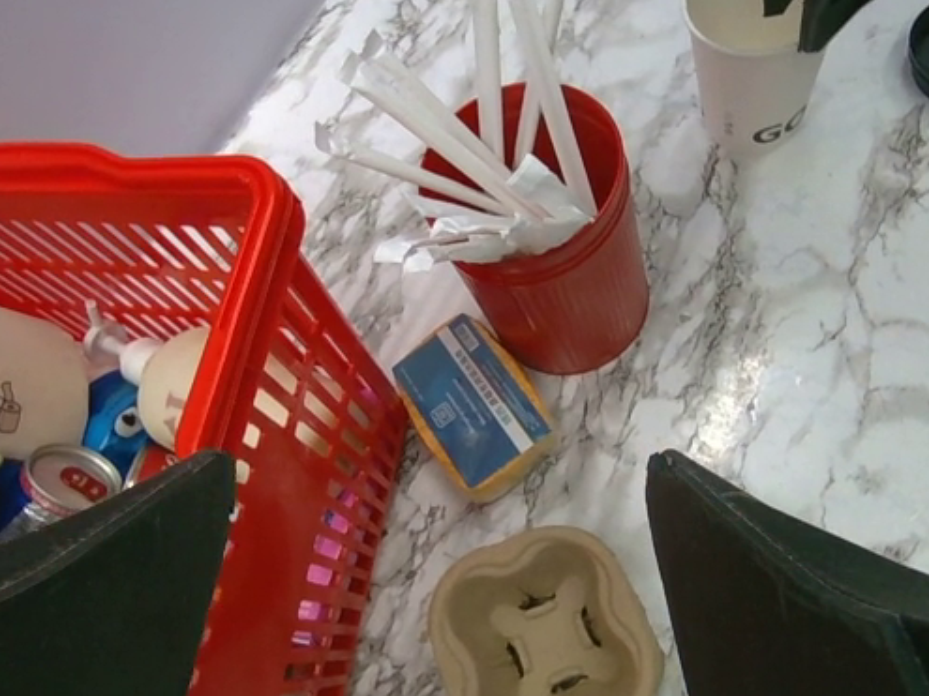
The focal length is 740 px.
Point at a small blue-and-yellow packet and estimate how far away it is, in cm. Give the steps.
Pixel: (468, 411)
Edge pixels: (421, 341), (527, 473)
Size in pixels = sqrt((527 - 421)^2 + (473 - 341)^2) = 169 px
True size ≈ 11.0 cm
Depth = focal length * true size / size in pixels = 740 * 11.0 / 169 = 48.2 cm
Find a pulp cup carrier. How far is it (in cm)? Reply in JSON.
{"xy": [567, 678], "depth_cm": 38.9}
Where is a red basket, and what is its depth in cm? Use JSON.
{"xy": [89, 171], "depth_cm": 32.1}
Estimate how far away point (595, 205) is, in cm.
40.9
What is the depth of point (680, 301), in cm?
47.5
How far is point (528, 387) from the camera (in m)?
0.45
